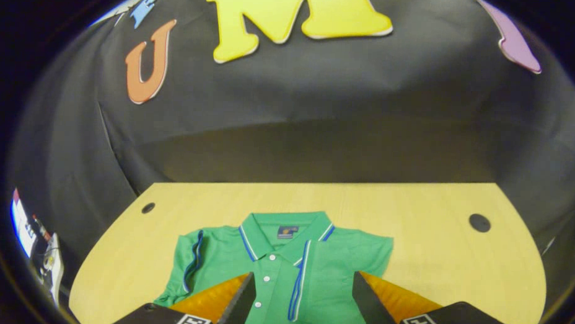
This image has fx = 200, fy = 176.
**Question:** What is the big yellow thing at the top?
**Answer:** It is a decorative letter that looks like an M.

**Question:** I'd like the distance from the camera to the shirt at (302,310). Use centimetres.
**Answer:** 18.1

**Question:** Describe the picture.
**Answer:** A green polo shirt with blue and white trim lies on a light wooden table between two gripper fingers, in front of a black backdrop with colorful letters.

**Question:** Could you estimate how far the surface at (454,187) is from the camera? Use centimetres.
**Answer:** 34.0

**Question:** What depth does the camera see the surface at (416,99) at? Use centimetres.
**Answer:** 26.9

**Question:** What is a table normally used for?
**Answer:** A table is used for placing things on or working at.

